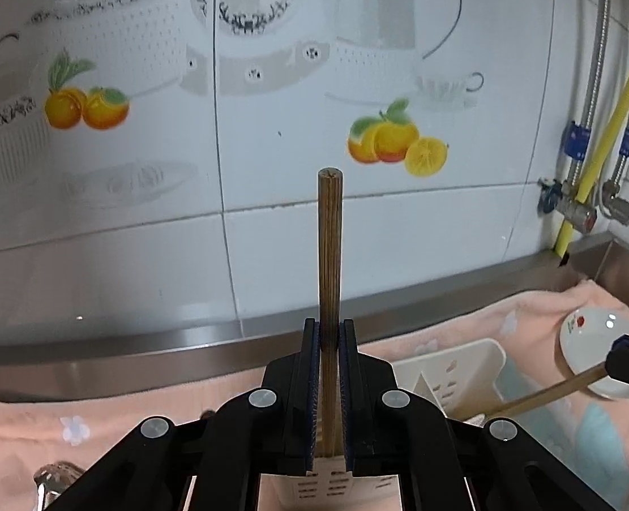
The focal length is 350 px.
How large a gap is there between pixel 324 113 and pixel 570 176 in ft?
1.018

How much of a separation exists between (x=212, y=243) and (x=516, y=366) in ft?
1.333

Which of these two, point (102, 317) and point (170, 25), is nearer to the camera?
point (170, 25)

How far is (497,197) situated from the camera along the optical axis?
342 mm

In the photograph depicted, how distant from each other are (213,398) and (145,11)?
0.320 meters

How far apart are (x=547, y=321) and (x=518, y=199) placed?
0.696 feet

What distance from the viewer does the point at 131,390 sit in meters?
0.289

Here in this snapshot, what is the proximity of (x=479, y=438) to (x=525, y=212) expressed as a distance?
0.390 metres

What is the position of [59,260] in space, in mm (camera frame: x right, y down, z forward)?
(-211, 7, 231)

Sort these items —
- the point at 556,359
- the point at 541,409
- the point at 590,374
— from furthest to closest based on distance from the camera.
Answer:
the point at 556,359 > the point at 541,409 > the point at 590,374

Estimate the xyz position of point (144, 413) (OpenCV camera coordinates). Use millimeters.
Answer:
(-169, 157, 290)

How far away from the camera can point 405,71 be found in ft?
0.781

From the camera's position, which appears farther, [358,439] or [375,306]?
[375,306]

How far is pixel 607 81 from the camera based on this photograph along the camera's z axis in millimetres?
297

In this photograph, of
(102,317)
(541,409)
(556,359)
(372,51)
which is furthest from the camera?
(556,359)

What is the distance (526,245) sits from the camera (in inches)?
16.06

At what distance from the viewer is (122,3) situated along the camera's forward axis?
153 millimetres

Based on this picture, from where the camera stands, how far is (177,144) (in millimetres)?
220

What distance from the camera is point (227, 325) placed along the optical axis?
12.22 inches

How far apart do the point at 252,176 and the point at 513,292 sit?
362 millimetres

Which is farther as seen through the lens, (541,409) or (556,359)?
(556,359)

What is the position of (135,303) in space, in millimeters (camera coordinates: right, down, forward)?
(-158, 43, 275)

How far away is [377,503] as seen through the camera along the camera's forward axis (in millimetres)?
263
